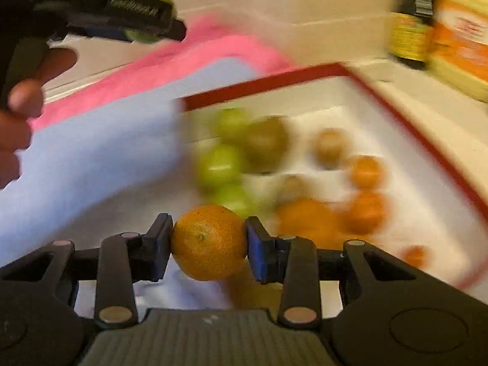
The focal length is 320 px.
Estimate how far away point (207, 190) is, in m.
0.27
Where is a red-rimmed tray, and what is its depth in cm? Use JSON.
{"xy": [421, 140], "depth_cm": 25.1}
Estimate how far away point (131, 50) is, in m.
0.53
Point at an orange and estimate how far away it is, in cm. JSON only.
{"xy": [209, 242], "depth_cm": 11.5}
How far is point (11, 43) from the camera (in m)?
0.13
